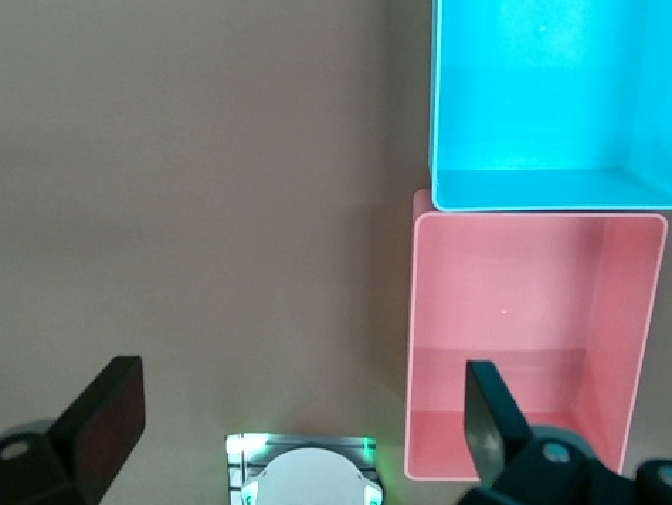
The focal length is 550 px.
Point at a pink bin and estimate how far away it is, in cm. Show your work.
Pixel: (545, 294)
Endpoints: (410, 334), (644, 343)
Size in pixels = sqrt((644 - 410)**2 + (343 - 334)**2) = 234 px
True size ~ 25.4 cm
Depth = focal length * true size / size in pixels = 550 * 25.4 / 234 = 59.7 cm
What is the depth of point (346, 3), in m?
0.56
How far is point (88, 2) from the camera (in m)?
0.56
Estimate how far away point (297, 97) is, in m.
0.59
